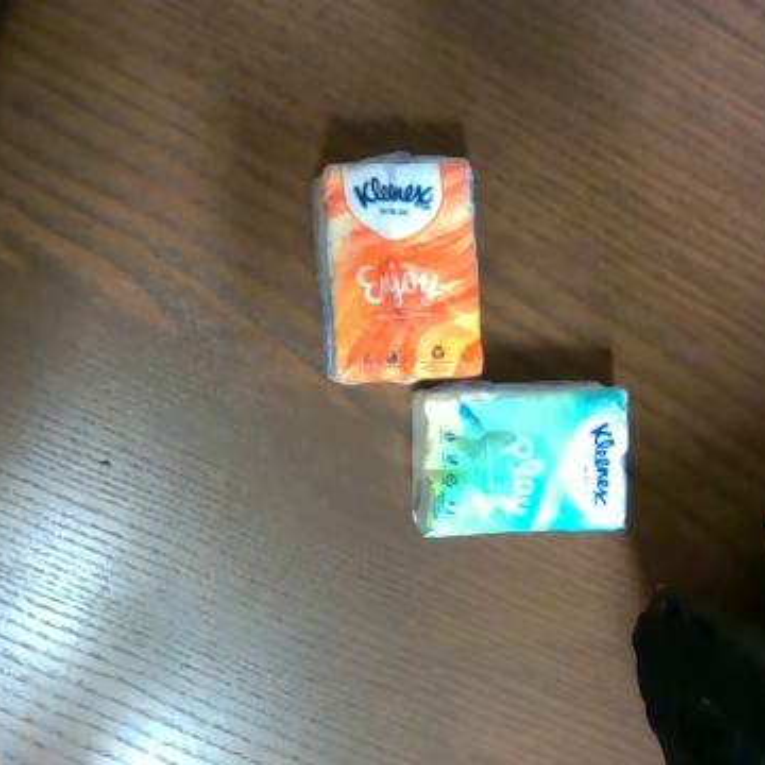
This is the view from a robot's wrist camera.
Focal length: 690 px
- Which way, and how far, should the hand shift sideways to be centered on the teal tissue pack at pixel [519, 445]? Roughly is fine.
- right: 0.08 metres
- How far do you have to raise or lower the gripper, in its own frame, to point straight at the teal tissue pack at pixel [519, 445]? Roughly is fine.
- down: 0.05 metres
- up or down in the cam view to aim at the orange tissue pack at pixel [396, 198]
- up
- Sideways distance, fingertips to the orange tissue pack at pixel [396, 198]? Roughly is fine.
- right: 0.04 metres
